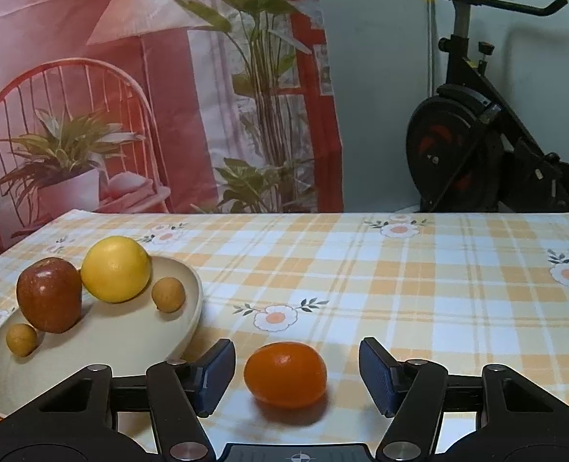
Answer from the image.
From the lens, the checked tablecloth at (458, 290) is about 23.9 cm away.
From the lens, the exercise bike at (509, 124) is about 90.7 cm away.
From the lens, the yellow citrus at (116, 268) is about 26.6 cm away.
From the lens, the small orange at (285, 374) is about 16.4 cm away.
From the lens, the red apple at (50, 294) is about 23.6 cm away.
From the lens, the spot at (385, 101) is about 138.8 cm away.
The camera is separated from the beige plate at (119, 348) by 23.2 cm.
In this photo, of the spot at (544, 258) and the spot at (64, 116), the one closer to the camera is the spot at (544, 258).
